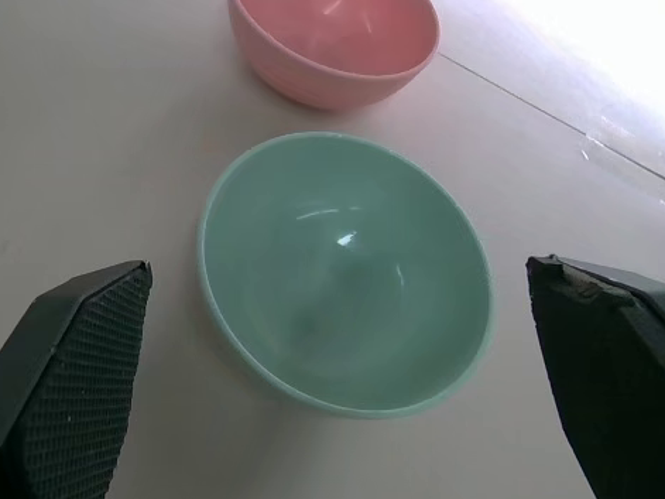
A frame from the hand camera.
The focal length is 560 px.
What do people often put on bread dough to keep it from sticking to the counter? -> A dusting of flour
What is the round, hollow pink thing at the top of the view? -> It is a pink bowl.
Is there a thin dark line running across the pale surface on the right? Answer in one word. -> Yes
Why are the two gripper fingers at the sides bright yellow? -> The gripper fingers aren't yellow; they are black.
From where this photo was taken, how far away is the green bowl at (x=342, y=273)? Use centimetres. Format: JSON -> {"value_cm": 26.4}
